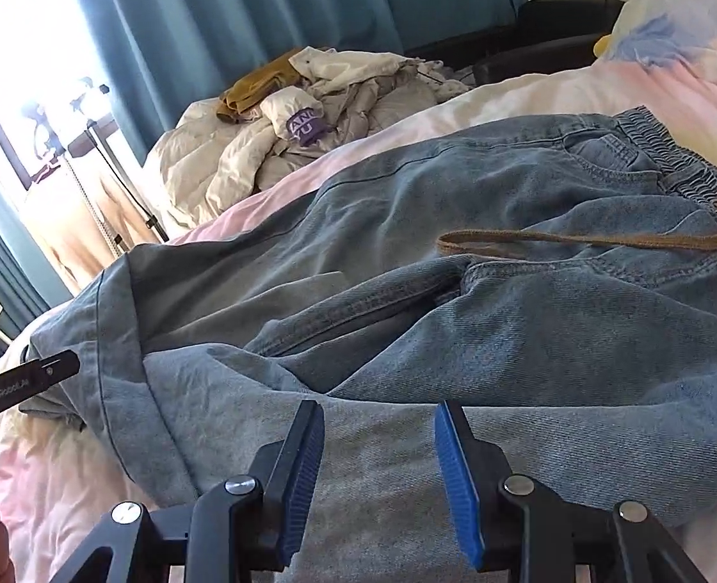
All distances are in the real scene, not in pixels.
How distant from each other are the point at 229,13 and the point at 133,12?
363mm

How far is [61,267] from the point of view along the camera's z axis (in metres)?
1.065

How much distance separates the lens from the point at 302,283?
318 millimetres

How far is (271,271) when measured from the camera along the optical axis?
381mm

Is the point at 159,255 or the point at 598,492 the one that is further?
the point at 159,255

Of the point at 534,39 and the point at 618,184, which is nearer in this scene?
the point at 618,184

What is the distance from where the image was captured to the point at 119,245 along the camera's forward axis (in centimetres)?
122.6

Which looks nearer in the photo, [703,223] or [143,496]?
[703,223]

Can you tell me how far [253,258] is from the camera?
1.360ft

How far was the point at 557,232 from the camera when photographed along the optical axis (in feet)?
0.858

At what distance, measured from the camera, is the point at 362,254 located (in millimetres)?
341

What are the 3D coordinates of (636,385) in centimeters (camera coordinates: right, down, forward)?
(14.6, 4.9, 16.4)

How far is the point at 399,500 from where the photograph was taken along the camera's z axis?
155mm

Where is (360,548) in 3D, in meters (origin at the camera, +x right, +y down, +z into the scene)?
(0.000, 0.113, 0.147)

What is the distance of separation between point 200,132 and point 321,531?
1164 mm

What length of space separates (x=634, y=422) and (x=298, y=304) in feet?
0.798

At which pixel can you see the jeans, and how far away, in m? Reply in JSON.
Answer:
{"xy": [495, 287], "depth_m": 0.208}

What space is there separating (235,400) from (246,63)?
139.4 cm
